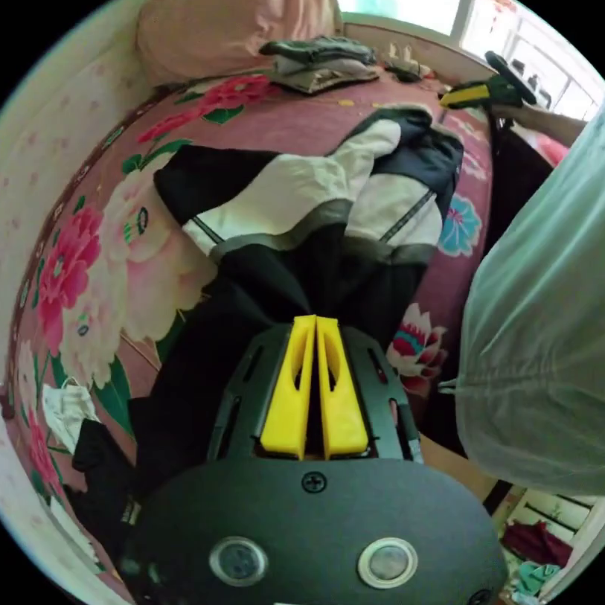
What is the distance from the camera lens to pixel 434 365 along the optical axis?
33.8 cm

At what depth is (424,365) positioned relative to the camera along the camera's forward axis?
338 millimetres

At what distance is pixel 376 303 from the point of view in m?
0.321

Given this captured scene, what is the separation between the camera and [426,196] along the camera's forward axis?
34.9 cm

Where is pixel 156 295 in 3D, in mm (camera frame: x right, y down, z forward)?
(-340, -22, 427)

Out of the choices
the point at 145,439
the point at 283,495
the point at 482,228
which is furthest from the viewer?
the point at 482,228

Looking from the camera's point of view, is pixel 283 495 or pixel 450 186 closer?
pixel 283 495

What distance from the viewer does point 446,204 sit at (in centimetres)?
37.5

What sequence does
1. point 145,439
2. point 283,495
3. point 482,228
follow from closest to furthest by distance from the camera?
point 283,495 → point 145,439 → point 482,228

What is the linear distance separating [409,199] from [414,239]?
0.082 m

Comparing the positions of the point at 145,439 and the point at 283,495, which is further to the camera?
the point at 145,439

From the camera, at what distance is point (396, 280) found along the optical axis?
332 mm

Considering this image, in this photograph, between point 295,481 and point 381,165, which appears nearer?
point 295,481

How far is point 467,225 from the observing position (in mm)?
412

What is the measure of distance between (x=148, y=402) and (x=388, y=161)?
27.42 inches

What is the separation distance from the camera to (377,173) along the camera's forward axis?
0.364 metres

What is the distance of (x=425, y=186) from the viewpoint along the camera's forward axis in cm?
35.2

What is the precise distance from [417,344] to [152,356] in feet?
1.801

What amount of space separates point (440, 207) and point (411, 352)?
1.014 feet

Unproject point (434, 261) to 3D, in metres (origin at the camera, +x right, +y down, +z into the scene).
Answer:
(0.275, -0.091, 0.387)

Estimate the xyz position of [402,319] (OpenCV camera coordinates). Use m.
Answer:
(0.185, 0.029, 0.359)

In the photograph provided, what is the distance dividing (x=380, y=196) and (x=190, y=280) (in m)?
0.417

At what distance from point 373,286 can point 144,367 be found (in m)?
0.505
